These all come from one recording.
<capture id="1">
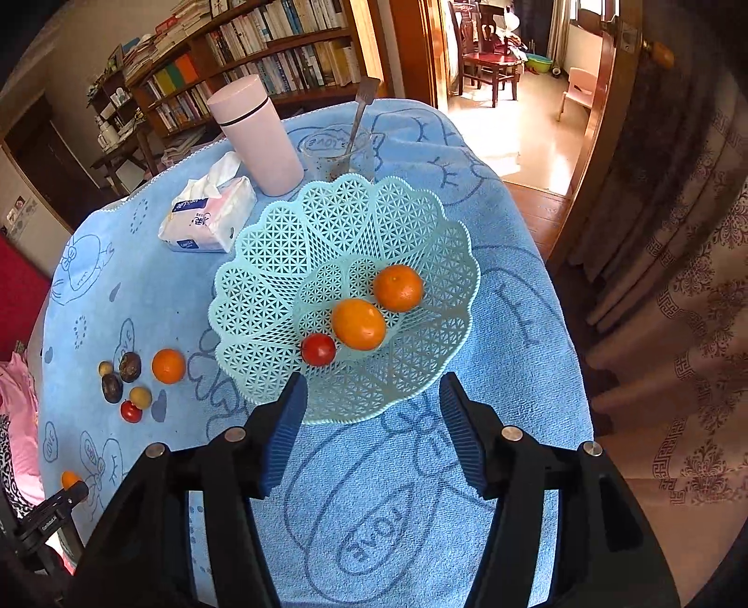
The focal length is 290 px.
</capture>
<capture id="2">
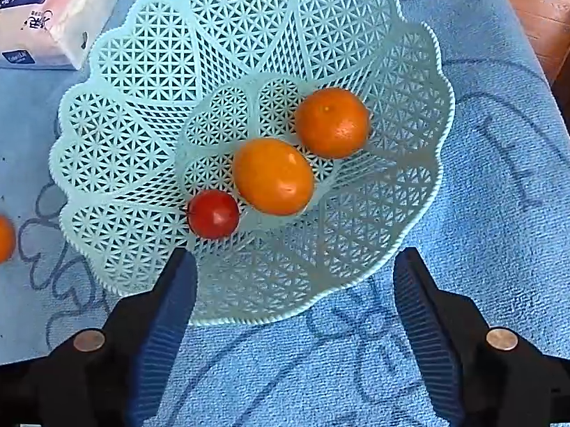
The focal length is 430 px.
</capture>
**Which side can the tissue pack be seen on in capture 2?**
Left

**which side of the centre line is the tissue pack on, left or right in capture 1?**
Left

